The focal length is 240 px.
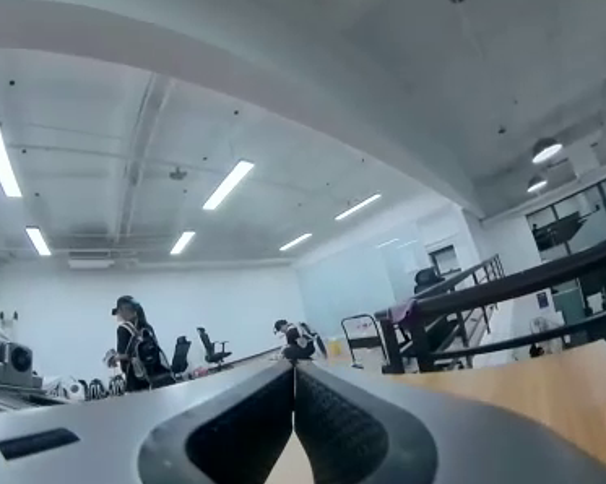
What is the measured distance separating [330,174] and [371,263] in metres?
2.550

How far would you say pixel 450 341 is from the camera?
173.5cm

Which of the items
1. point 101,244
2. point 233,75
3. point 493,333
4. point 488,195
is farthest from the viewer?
point 488,195

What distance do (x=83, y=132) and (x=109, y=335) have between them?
14.629 ft

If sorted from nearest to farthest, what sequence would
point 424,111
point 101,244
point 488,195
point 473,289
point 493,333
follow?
point 473,289 < point 493,333 < point 424,111 < point 101,244 < point 488,195

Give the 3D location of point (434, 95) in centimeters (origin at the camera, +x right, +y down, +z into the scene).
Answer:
(196.8, -217.2, 307.7)

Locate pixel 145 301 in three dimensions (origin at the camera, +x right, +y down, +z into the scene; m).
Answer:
(-3.809, 1.452, 5.210)

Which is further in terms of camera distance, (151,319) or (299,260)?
(299,260)

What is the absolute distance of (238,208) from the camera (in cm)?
562.0

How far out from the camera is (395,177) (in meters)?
5.812

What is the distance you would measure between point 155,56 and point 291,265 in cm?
759.2

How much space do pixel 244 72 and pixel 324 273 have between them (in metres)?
6.462

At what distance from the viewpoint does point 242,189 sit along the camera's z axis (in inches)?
191.95

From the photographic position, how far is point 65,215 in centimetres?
339.2

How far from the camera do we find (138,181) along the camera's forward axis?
333.1 centimetres

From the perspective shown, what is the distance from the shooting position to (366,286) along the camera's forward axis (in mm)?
6249

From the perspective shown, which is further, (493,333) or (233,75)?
(493,333)

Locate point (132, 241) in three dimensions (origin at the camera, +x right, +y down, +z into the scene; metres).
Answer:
(-4.075, -0.013, 5.116)

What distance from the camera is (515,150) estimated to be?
4.565m

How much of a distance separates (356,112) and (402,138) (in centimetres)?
84.0

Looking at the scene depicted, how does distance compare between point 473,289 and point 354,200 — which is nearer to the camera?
point 473,289

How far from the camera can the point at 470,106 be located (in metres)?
3.355

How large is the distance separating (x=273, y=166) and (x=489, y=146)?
190.96 inches
